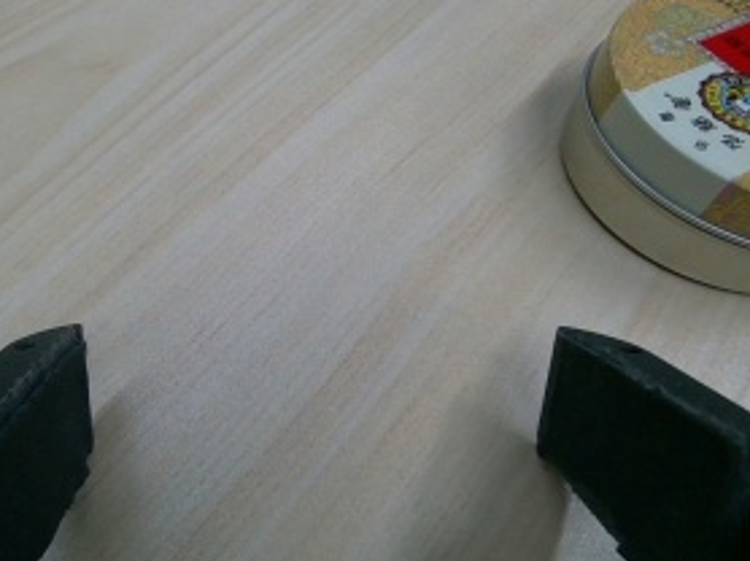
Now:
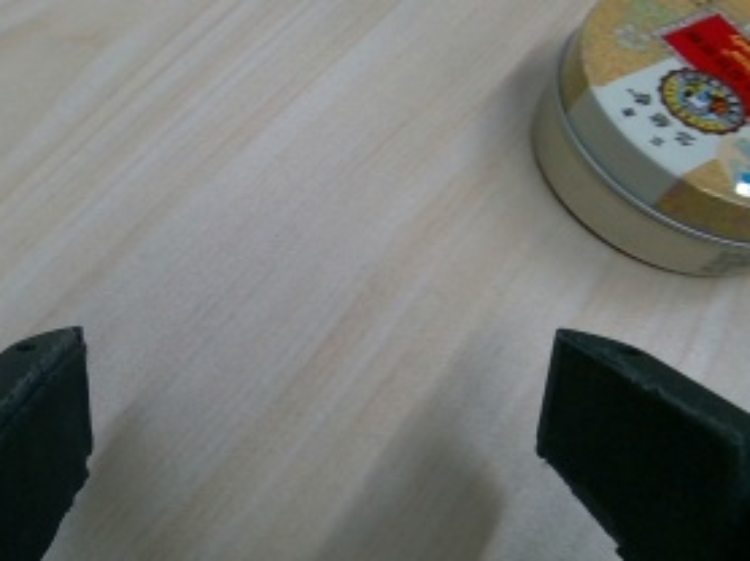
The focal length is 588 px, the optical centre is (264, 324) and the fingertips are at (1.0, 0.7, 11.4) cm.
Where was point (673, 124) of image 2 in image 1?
[718, 127]
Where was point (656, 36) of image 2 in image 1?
[692, 41]
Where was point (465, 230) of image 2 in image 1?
[491, 248]
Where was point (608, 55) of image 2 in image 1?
[640, 61]
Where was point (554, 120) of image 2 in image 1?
[584, 132]
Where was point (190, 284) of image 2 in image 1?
[195, 304]
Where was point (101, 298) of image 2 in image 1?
[101, 318]
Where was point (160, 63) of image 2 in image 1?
[171, 87]
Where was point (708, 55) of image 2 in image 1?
out of view
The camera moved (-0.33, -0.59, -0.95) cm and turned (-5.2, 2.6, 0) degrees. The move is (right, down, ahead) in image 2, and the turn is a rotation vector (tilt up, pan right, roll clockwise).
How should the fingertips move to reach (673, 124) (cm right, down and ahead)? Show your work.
Match in image 1: (718, 127)
Lens distortion: small
Without the rotation = (718, 127) rotated by (5.2, -2.6, 0) degrees = (692, 73)
Parallax in y = 73 - 124 = -51 px
Pixels from centre = 73 - 324 = -251 px
Depth = (focal length * move down - pixels from centre * move ahead) / parallax = (588 * (-0.59) - (-251) * (-0.95)) / (-51) = (-346.92 - 238.45) / (-51) = -585.37 / (-51) = 11.5 cm
Right of the camera = (x - centre x) * depth / focal length = (673 - 264) * 11.5 / 588 = 8.0 cm
Down from the camera = (y - centre y) * depth / focal length = (124 - 324) * 11.5 / 588 = -3.9 cm
Offset = (right, down, depth) - fingertips = (8.0, -3.9, 11.5) - (1.0, 0.7, 11.4) = (7.0, -4.6, 0.1) cm
Between the fingers? no
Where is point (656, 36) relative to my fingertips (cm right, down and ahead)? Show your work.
Match in image 1: (692, 41)
Lens distortion: small
Without the rotation = (692, 41) rotated by (5.2, -2.6, 0) degrees = (672, -17)
Parallax in y = -17 - 36 = -53 px
Pixels from centre = -17 - 324 = -341 px
Depth = (focal length * move down - pixels from centre * move ahead) / parallax = (588 * (-0.59) - (-341) * (-0.95)) / (-53) = (-346.92 - 323.95) / (-53) = -670.87 / (-53) = 12.7 cm
Right of the camera ≈ 8.6 cm
Down from the camera ≈ -6.3 cm
Offset = (right, down, depth) - fingertips = (8.6, -6.3, 12.7) - (1.0, 0.7, 11.4) = (7.6, -7.0, 1.3) cm
Between the fingers? no
